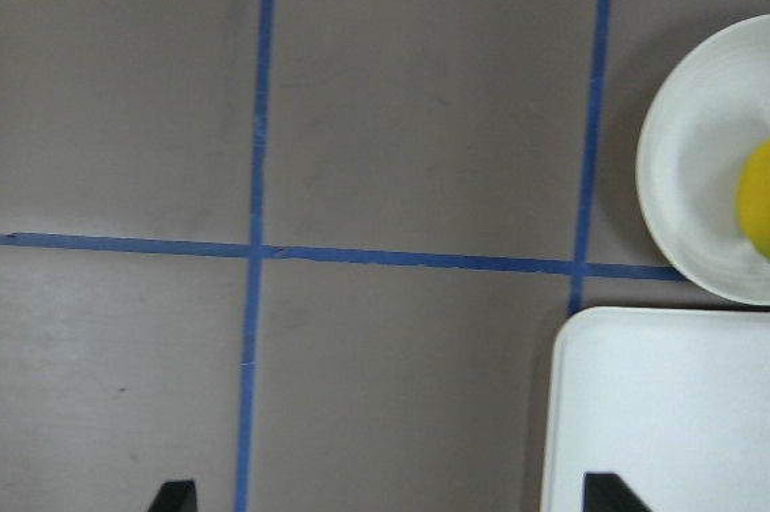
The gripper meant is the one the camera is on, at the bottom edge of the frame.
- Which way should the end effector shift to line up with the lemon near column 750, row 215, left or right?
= right
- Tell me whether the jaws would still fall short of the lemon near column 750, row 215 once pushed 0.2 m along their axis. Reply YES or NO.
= YES
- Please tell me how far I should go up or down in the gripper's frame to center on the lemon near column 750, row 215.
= up 0.059 m
